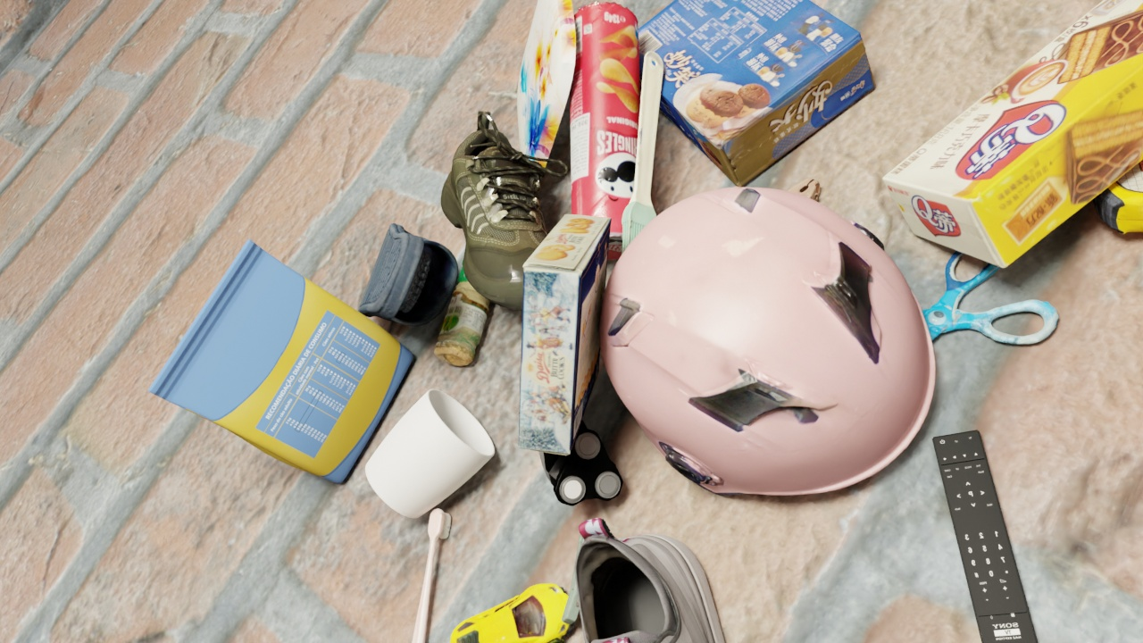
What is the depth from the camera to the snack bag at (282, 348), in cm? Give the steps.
Edges: (195, 318), (373, 435)
Physical span parallel to the image plane ~ 20.1 cm
Apparent span = sqrt((373 - 195)**2 + (435 - 318)**2) = 213 px
Focal length ~ 820 px
Distance from the camera = focal length * physical span / apparent span = 820 * 20.1 / 213 = 77.4 cm
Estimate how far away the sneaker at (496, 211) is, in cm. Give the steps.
Edges: (479, 112), (519, 309)
Physical span parallel to the image plane ~ 19.3 cm
Apparent span = sqrt((519 - 479)**2 + (309 - 112)**2) = 201 px
Distance from the camera = focal length * physical span / apparent span = 820 * 19.3 / 201 = 78.7 cm
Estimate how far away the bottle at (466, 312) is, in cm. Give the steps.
Edges: (462, 268), (457, 367)
Physical span parallel to the image plane ~ 9.8 cm
Apparent span = sqrt((462 - 457)**2 + (367 - 268)**2) = 99 px
Distance from the camera = focal length * physical span / apparent span = 820 * 9.8 / 99 = 81.2 cm
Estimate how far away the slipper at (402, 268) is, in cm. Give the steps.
Edges: (426, 239), (394, 321)
Physical span parallel to the image plane ~ 8.8 cm
Apparent span = sqrt((426 - 394)**2 + (321 - 239)**2) = 88 px
Distance from the camera = focal length * physical span / apparent span = 820 * 8.8 / 88 = 82.0 cm
